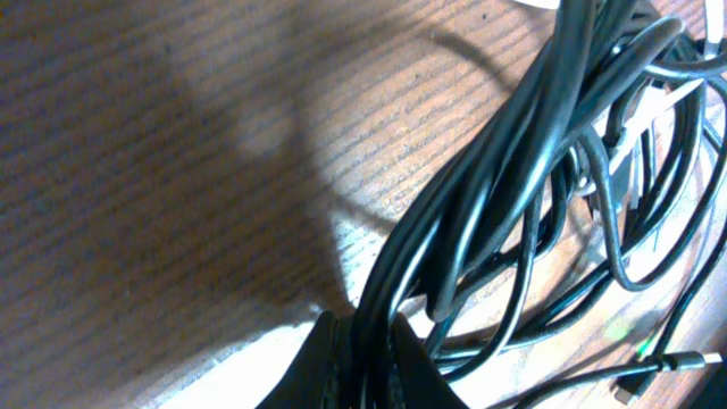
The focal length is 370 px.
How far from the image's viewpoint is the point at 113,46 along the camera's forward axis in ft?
0.23

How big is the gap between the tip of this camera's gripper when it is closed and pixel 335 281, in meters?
0.02

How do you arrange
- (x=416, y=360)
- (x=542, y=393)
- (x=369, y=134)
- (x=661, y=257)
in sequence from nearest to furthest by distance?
(x=416, y=360) → (x=369, y=134) → (x=542, y=393) → (x=661, y=257)

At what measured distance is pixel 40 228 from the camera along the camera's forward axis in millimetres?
72

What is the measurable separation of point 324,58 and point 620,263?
13.7 cm

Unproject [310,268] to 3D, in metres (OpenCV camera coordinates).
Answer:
(-0.015, 0.017, 0.101)

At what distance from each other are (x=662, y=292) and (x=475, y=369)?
149 mm

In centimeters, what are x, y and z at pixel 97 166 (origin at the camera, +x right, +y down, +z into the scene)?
(-5.5, -0.8, 7.4)

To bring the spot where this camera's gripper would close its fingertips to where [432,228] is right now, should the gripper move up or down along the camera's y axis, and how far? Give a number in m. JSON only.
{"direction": "up", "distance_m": 0.029}

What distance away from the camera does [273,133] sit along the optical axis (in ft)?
0.29

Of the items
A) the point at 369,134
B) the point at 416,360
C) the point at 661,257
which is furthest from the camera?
the point at 661,257

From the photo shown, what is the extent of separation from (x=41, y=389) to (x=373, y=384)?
0.07m

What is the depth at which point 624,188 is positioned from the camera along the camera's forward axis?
5.64 inches

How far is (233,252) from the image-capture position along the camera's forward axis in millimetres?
90

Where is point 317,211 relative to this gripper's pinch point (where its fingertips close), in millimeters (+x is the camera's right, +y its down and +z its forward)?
(-12, -32, 3)

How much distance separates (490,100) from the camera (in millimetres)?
118

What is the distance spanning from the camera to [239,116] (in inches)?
3.33

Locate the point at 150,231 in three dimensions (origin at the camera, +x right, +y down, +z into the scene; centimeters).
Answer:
(-4.7, 0.6, 8.1)

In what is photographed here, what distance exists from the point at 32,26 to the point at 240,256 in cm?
5.9

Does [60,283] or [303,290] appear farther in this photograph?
[303,290]

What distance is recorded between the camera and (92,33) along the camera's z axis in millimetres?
69

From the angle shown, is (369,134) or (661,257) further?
(661,257)

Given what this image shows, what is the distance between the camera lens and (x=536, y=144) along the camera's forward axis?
0.07 meters

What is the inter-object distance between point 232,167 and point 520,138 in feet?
0.21

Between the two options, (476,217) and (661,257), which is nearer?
(476,217)

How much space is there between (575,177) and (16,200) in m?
0.14

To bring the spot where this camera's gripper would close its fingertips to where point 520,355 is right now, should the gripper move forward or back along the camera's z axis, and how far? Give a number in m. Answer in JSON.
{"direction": "forward", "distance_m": 0.058}
